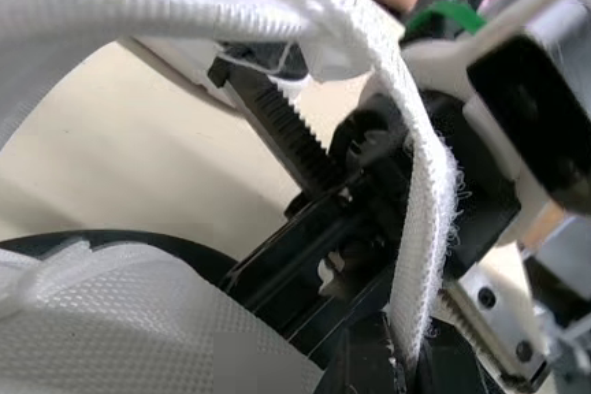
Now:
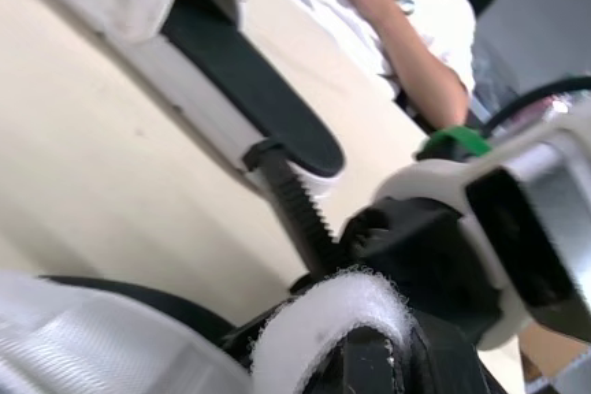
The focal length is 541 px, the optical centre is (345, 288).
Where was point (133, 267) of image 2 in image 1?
[114, 215]
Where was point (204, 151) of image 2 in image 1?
[159, 70]
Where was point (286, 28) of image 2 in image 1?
out of view
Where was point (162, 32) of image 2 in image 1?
out of view
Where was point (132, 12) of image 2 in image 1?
out of view
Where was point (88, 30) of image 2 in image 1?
out of view
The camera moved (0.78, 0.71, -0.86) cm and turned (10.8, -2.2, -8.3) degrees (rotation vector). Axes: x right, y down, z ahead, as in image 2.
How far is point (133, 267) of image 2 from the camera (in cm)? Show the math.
In image 1: (114, 215)
Lens distortion: small
Without the rotation = (114, 215) rotated by (-10.8, 2.2, 8.3) degrees = (146, 287)
Shift in y = 287 - 267 = 20 px
Pixels from centre = 287 - 288 = -1 px
Depth = (focal length * move down - pixels from centre * move ahead) / shift = (541 * 0.71 - (-1) * (-0.86)) / 20 = (384.11 - 0.86) / 20 = 383.25 / 20 = 19.2 cm
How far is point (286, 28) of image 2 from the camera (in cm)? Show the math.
In image 1: out of view, so can't triangulate
Depth by eye ~ 47.9 cm
